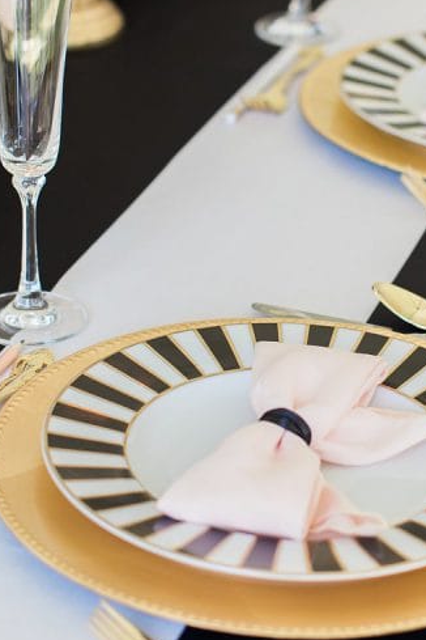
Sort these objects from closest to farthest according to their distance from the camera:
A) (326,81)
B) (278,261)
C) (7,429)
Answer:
(7,429) → (278,261) → (326,81)

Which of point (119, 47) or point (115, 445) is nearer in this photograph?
point (115, 445)

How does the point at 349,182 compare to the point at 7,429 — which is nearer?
the point at 7,429

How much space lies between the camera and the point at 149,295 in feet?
3.61

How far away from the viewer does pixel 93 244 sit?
118 centimetres

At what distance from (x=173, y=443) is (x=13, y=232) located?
0.35m

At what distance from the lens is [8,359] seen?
1.00 m

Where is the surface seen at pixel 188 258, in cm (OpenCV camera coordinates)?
(-2, -4, 115)

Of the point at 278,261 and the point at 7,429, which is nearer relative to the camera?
the point at 7,429

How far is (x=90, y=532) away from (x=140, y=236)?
1.30 feet

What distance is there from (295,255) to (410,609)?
43 cm

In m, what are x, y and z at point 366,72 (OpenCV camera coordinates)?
(0.13, -0.20, 1.37)

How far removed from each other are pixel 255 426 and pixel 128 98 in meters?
0.63

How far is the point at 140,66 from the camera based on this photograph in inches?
58.4

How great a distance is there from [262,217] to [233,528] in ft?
1.49

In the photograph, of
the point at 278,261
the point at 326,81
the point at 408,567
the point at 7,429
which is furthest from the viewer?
the point at 326,81

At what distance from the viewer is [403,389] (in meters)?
0.93

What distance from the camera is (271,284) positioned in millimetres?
1118

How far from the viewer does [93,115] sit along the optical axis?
4.55ft

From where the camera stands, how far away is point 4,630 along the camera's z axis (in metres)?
0.80

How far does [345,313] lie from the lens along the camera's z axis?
1.08 metres

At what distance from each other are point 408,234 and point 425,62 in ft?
0.88

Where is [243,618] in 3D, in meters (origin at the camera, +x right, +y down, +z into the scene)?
(0.01, 0.13, 0.76)
